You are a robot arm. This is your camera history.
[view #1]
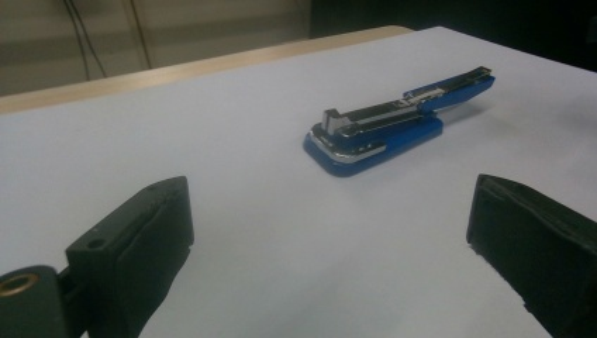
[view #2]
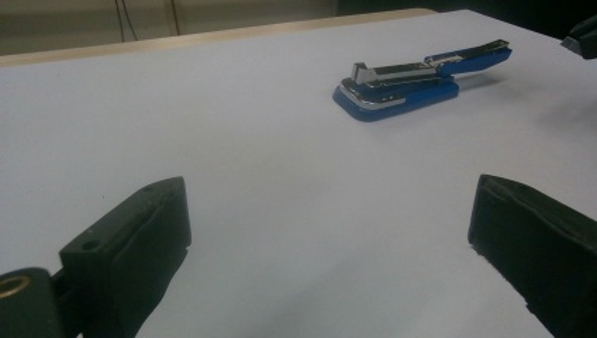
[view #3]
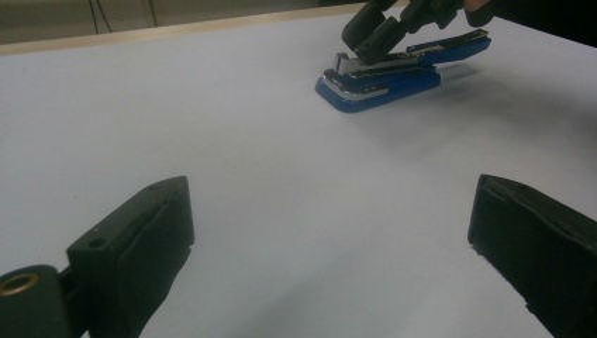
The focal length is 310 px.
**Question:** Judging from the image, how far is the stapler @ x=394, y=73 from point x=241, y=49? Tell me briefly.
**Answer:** Around 17.5 cm, point to point.

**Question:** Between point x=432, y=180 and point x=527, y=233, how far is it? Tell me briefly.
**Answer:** Somewhere around 15.6 cm.

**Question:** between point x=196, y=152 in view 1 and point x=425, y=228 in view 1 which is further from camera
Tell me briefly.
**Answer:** point x=196, y=152 in view 1

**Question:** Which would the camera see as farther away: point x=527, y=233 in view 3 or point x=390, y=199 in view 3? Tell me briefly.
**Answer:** Point x=390, y=199 in view 3.

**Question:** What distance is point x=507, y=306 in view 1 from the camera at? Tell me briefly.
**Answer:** Depth: 16.4 cm.

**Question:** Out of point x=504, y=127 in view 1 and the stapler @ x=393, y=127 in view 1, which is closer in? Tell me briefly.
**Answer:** The stapler @ x=393, y=127 in view 1, I think.

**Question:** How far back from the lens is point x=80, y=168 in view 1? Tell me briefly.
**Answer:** 23.1 cm or so.

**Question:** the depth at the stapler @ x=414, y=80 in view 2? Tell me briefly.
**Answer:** Estimated at 29.6 cm.

